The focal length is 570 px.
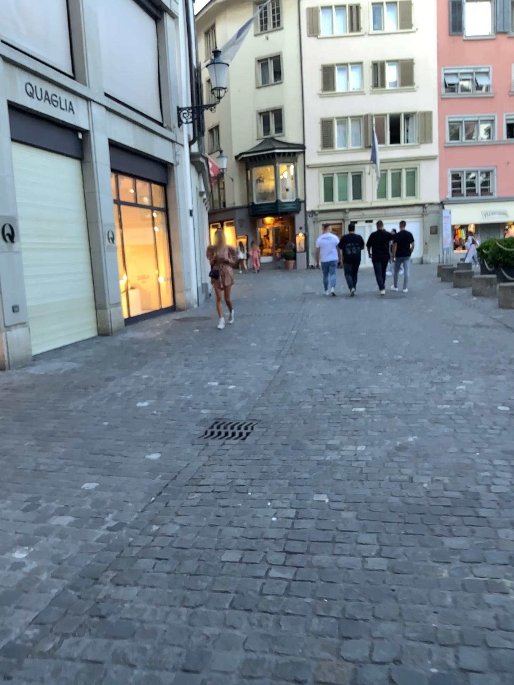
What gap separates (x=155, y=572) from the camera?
234cm

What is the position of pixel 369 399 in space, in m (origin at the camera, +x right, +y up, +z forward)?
(0.95, -0.53, 4.78)

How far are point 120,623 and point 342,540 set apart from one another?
969 millimetres

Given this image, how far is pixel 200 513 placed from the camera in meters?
2.85

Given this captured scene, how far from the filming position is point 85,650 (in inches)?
74.4

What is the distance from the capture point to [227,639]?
1878 millimetres

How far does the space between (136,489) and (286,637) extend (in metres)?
1.53

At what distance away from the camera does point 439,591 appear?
2059mm

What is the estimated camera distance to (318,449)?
12.0 feet

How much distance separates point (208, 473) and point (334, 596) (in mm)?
1433

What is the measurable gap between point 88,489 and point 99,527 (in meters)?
0.48

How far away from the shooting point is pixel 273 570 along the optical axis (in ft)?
7.46

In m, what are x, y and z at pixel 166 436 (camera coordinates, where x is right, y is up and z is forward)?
(-0.65, -0.73, 4.12)

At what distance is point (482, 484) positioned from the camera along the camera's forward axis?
2.94 m

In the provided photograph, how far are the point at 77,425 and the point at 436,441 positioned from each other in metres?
2.62

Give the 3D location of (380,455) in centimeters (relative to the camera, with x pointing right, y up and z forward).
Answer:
(75, -72, 346)

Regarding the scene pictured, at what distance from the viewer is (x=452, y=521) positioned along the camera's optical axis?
2.56 m
